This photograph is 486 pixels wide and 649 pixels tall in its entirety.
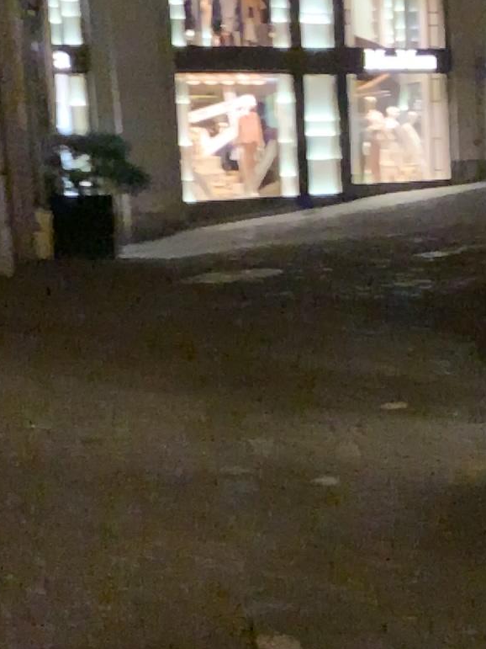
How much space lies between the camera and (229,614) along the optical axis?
334 centimetres

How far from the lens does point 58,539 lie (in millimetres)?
3892

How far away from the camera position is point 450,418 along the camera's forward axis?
4.85 m

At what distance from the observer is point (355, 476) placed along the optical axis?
431 cm

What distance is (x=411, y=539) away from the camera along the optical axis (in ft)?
12.3
